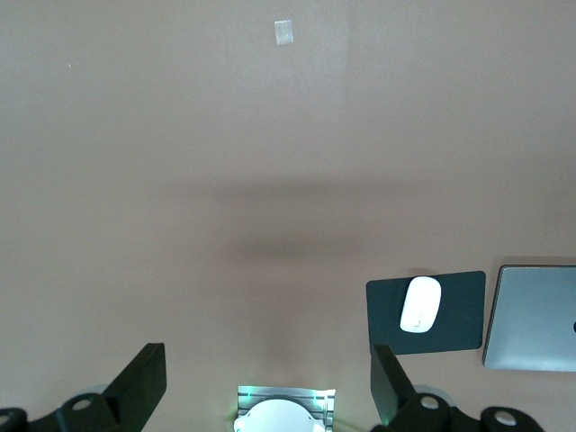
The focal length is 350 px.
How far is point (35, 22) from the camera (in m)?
0.51
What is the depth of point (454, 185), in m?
0.55
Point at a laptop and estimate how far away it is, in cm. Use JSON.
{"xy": [535, 317], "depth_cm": 60.9}
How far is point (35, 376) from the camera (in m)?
0.72
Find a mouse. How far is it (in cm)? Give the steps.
Pixel: (420, 303)
Endpoints: (404, 300), (438, 309)
Span in the image = sqrt((438 - 404)^2 + (309 - 300)^2) = 35 px
Physical span ≈ 6.1 cm
Depth = focal length * physical span / span in the image = 350 * 6.1 / 35 = 61.0 cm
